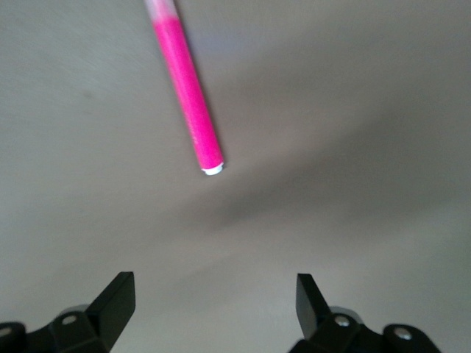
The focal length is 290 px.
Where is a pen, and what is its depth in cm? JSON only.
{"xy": [163, 11], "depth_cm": 16.1}
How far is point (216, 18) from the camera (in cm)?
16.6
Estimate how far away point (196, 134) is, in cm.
18.7
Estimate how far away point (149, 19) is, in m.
0.166
